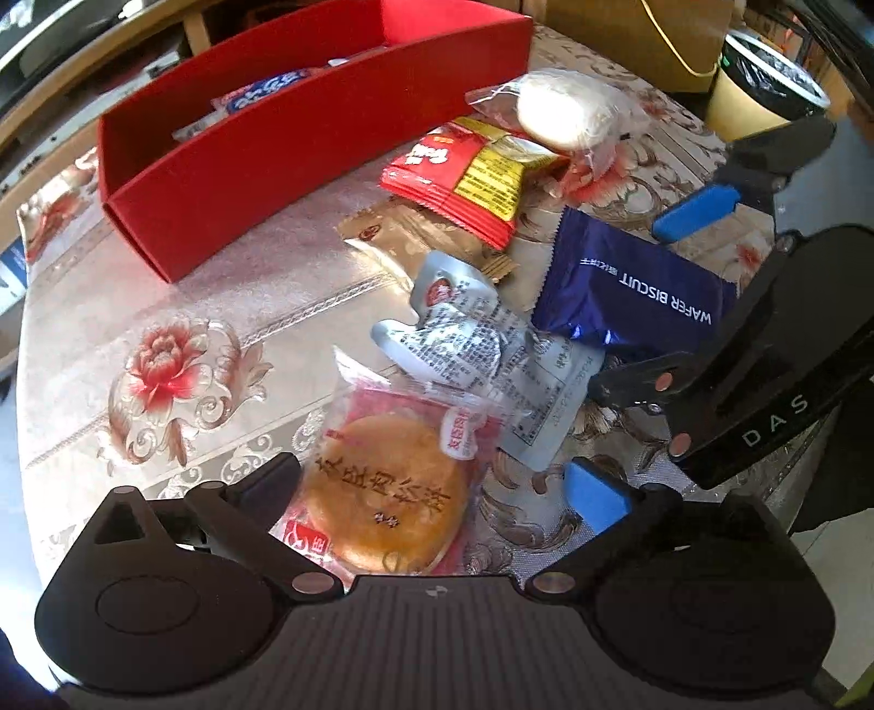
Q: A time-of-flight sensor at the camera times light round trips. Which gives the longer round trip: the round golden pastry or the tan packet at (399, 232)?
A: The tan packet.
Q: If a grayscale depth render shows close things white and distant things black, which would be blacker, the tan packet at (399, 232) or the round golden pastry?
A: The tan packet.
